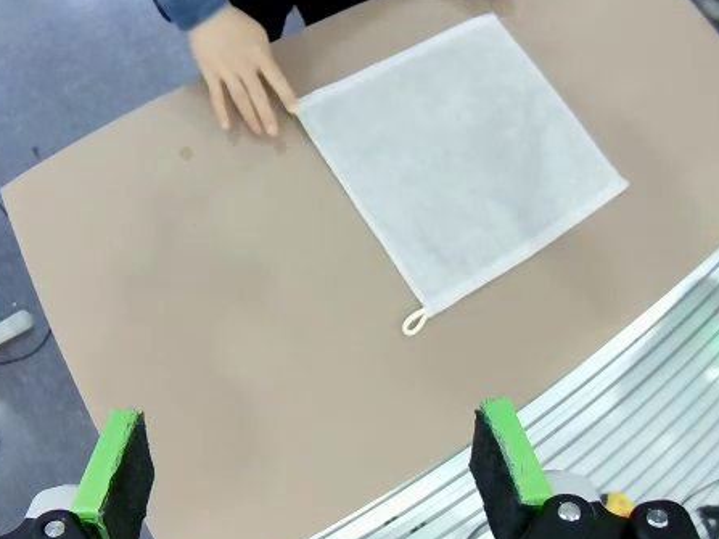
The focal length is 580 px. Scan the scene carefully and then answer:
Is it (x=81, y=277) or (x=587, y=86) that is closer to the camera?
(x=81, y=277)

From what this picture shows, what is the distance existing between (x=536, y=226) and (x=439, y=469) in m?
0.356

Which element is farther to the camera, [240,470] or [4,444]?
[4,444]

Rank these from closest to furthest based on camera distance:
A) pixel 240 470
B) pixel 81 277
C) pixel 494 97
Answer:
pixel 240 470 < pixel 81 277 < pixel 494 97

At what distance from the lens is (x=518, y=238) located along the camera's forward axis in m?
0.736

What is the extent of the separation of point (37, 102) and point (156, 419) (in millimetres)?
1549

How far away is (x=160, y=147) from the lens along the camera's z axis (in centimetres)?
73.8

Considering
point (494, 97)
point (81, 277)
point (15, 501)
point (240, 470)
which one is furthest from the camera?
point (15, 501)

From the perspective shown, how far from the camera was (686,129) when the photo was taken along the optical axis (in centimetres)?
81.5

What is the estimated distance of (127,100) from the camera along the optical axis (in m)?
1.721

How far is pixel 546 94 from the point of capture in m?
0.804

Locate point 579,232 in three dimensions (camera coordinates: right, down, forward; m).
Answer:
(0.296, -0.048, 0.747)

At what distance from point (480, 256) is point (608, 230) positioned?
19.5 cm

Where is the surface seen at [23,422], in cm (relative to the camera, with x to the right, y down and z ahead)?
(-94.7, 44.2, 142.9)

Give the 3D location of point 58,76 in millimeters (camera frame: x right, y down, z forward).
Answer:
(-1020, -664, 1737)

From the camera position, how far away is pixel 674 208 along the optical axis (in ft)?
2.530

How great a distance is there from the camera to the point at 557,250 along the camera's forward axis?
2.420ft

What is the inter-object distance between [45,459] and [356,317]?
1222 mm

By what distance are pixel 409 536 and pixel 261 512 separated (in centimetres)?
24.4

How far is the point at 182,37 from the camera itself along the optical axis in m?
1.805

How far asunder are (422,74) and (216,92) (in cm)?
29.2

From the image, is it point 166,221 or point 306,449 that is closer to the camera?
point 306,449

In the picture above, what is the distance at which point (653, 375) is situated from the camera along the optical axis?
84.1 centimetres
